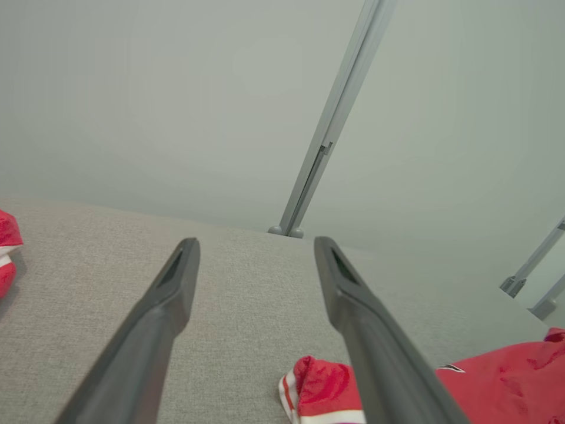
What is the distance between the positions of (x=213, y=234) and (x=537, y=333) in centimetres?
57.9

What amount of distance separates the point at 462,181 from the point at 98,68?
1.00m

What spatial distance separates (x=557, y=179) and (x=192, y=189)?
1178 mm

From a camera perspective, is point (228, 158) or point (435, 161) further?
point (435, 161)

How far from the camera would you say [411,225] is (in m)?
0.95

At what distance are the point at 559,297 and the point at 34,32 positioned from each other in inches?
66.75

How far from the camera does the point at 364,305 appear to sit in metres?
0.08

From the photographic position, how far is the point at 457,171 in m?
0.89

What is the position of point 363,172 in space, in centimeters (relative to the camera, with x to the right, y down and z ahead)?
(22.2, -10.9, 82.1)

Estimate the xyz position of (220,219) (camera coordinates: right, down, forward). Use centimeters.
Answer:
(-16.5, 2.3, 77.2)

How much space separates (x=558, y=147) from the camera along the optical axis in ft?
3.05

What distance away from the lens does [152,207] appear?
707 millimetres

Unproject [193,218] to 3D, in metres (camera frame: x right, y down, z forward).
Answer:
(-0.232, 0.019, 0.750)

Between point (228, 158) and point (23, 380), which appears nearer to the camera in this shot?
point (23, 380)

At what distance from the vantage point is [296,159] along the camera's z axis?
750 mm

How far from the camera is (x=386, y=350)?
0.215 ft

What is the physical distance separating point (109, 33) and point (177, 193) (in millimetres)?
360

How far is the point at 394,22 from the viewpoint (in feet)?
2.14

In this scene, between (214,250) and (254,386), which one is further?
(214,250)

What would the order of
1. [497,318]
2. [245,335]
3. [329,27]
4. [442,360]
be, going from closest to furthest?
[245,335] < [442,360] < [497,318] < [329,27]

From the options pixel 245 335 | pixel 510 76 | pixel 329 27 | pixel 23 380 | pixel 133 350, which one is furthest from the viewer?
pixel 510 76

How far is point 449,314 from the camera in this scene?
1.496ft

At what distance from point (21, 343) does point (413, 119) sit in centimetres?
85.9
